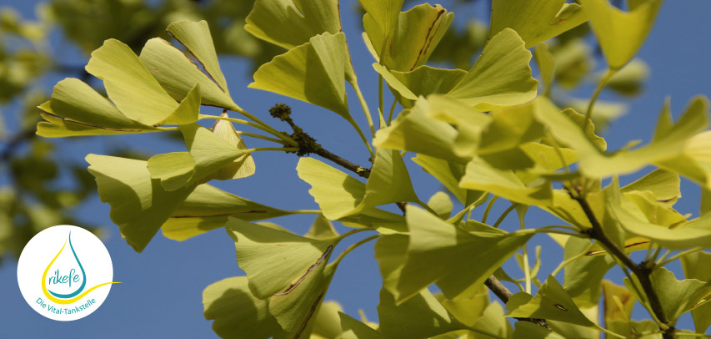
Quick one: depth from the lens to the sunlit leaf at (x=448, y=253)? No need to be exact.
About 32 centimeters.
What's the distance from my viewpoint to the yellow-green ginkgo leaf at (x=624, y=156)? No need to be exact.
About 28 centimeters.
